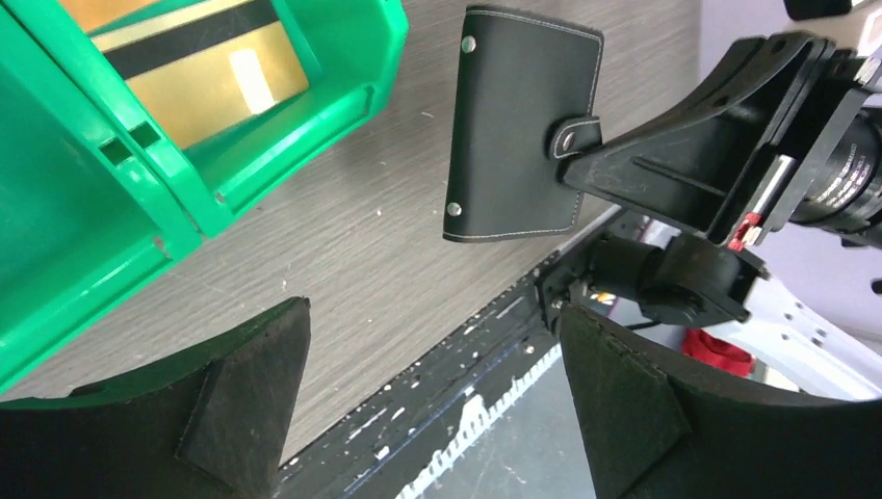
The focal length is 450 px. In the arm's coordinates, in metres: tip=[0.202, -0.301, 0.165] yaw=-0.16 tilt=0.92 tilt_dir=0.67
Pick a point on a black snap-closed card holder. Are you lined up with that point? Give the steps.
Black snap-closed card holder: at (524, 124)
Going straight down, the gripper lands at: (264, 235)
Error right in the image ≈ 0.084 m
Error up in the image ≈ 0.061 m
Image right, in the arm's axes = (cos(yaw), sin(yaw)) = (cos(-0.16), sin(-0.16)) = (0.987, -0.159)
Image up, in the arm's axes = (-sin(yaw), cos(yaw)) = (0.159, 0.987)
Move = error right × image right + error up × image up = 0.084 × (0.987, -0.159) + 0.061 × (0.159, 0.987) = (0.093, 0.047) m
Goal = tip + move = (0.202, -0.301) + (0.093, 0.047) = (0.295, -0.254) m
Length of the move = √(0.093² + 0.047²) = 0.104 m
Lined up (within 0.02 m)? 0.104 ≥ 0.02, so no
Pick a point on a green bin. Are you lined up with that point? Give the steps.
Green bin: at (81, 241)
Going straight down, the gripper lands at: (264, 235)
Error right in the image ≈ -0.083 m
Error up in the image ≈ 0.011 m
Image right, in the arm's axes = (cos(yaw), sin(yaw)) = (cos(-0.16), sin(-0.16)) = (0.987, -0.159)
Image up, in the arm's axes = (-sin(yaw), cos(yaw)) = (0.159, 0.987)
Move = error right × image right + error up × image up = -0.083 × (0.987, -0.159) + 0.011 × (0.159, 0.987) = (-0.080, 0.024) m
Goal = tip + move = (0.202, -0.301) + (-0.080, 0.024) = (0.122, -0.277) m
Length of the move = √((-0.080)² + 0.024²) = 0.084 m
Lined up (within 0.02 m)? 0.084 ≥ 0.02, so no
